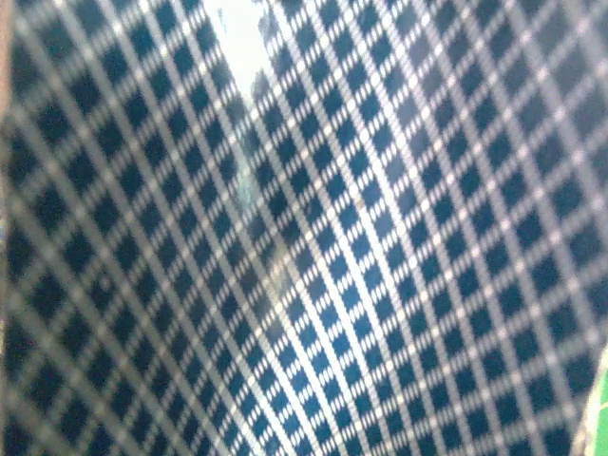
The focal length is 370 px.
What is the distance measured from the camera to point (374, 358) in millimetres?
46

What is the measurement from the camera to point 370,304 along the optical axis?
1.77 inches

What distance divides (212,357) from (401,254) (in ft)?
0.085

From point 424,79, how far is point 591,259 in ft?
0.074

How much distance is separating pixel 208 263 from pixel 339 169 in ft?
0.063

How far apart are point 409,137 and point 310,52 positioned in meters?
0.014

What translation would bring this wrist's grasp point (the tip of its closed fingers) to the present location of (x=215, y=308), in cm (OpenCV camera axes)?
(-1.2, -2.5, -4.9)

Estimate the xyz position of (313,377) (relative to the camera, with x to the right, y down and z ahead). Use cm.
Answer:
(0.1, 1.9, 4.9)

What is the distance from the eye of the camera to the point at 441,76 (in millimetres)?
37

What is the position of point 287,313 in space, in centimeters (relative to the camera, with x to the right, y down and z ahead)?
(-0.3, 1.1, 4.9)

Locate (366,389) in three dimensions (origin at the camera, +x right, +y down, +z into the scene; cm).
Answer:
(0.7, 2.0, 4.7)

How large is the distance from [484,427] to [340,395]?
1.7 cm

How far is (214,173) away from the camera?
0.044 meters

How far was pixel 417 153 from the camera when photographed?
40 millimetres

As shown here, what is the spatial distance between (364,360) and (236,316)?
1.7 centimetres

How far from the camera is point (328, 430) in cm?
4.9

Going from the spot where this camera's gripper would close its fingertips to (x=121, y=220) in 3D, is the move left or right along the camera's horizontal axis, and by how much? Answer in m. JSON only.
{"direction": "left", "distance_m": 0.018}

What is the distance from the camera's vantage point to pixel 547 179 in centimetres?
3.4

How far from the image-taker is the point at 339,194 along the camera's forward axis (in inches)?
1.74

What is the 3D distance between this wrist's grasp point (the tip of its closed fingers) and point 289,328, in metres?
0.051

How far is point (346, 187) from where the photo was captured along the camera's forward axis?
4.4 centimetres
